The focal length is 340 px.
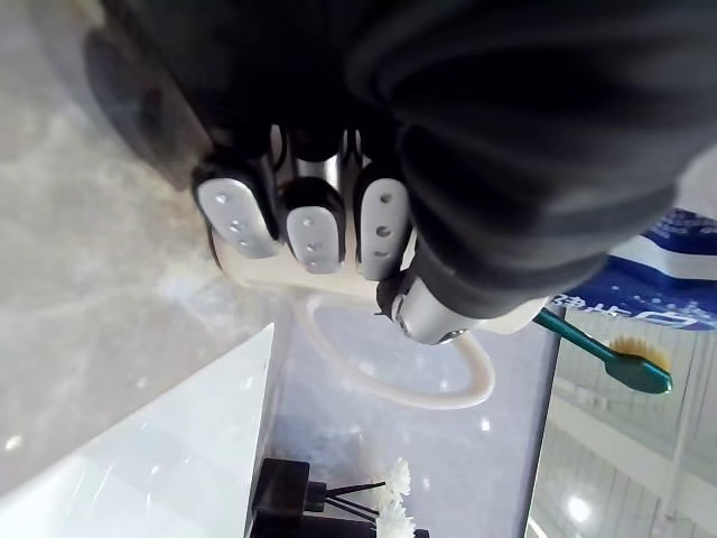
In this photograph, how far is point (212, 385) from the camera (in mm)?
241

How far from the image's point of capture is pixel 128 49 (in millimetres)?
66

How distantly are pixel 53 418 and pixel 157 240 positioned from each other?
0.057m

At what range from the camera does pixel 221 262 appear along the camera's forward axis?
6.22 inches

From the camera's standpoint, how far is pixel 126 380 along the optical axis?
0.114 meters

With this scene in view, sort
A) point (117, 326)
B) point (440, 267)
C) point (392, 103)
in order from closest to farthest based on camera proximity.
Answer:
1. point (392, 103)
2. point (440, 267)
3. point (117, 326)

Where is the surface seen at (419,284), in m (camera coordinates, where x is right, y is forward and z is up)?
(0.015, 0.096, -0.001)

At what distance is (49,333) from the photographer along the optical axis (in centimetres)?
8.1

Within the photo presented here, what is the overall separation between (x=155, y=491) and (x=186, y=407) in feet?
0.213

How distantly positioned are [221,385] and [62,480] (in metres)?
0.102

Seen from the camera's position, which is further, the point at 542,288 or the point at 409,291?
the point at 409,291

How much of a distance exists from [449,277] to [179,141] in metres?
0.102

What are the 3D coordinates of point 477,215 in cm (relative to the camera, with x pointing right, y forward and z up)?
(2.1, 6.4, 1.2)

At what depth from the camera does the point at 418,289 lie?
3.86 inches

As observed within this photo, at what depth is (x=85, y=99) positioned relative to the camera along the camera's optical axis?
2.22 inches

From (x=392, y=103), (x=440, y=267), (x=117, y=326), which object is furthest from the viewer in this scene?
(x=117, y=326)

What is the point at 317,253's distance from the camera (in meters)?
0.114

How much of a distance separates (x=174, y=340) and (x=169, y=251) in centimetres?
4.1

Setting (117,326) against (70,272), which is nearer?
(70,272)

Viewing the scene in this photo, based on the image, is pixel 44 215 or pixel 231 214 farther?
pixel 231 214

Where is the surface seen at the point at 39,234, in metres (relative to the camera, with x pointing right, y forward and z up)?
(-0.071, 0.073, 0.010)

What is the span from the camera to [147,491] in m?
0.239

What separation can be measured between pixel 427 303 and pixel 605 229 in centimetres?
4.7
